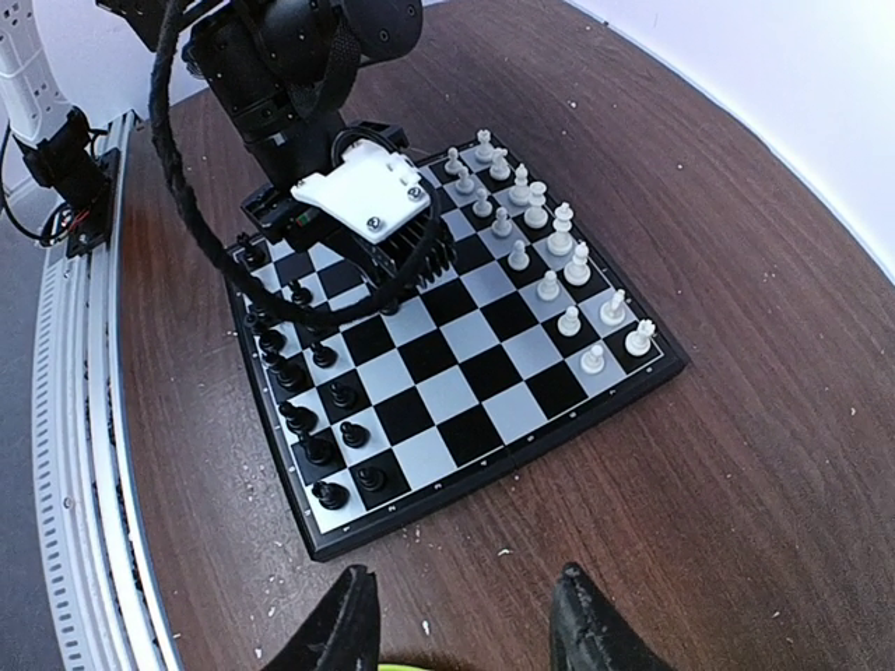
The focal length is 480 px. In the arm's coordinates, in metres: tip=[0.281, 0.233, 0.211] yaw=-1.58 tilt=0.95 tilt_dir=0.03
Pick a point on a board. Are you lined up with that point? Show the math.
Board: at (470, 385)
Spot straight below the gripper: (479, 585)
Offset right in the image ≈ -0.003 m
Offset up in the image ≈ 0.128 m
Image right, in the arm's axes = (cos(yaw), sin(yaw)) = (cos(-1.58), sin(-1.58)) = (-0.009, -1.000)
Image up, in the arm's axes = (-sin(yaw), cos(yaw)) = (1.000, -0.009)
Move = offset right * image right + offset up * image up = -0.003 * (-0.009, -1.000) + 0.128 * (1.000, -0.009) = (0.128, 0.002) m
Goal = tip + move = (0.281, 0.233) + (0.128, 0.002) = (0.409, 0.235) m
Distance to move = sqrt(0.128^2 + 0.002^2) = 0.128 m
Lined up (within 0.02 m)? 0.128 >= 0.02, so no
